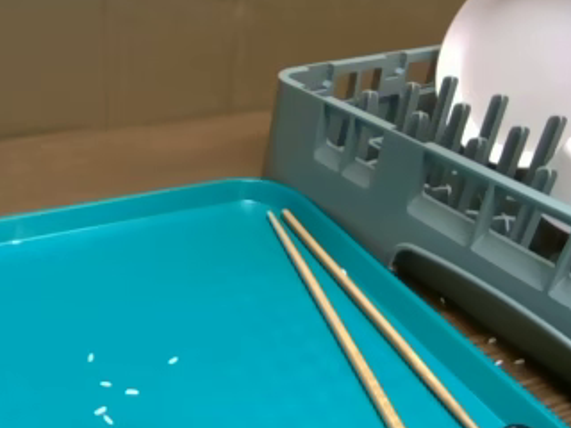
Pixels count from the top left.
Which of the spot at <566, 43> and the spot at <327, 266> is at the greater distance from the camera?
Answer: The spot at <566, 43>.
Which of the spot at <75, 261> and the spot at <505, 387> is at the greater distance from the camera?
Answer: The spot at <75, 261>.
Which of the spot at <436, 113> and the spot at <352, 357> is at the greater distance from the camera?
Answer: The spot at <436, 113>.
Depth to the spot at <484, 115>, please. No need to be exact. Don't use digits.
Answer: Five hundred sixty-four millimetres.
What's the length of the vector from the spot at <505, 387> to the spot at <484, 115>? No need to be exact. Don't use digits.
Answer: Three hundred five millimetres.
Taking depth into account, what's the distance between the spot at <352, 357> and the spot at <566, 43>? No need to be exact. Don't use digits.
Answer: Three hundred fifty-eight millimetres.
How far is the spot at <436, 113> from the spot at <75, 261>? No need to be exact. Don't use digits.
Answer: Three hundred seventy millimetres.
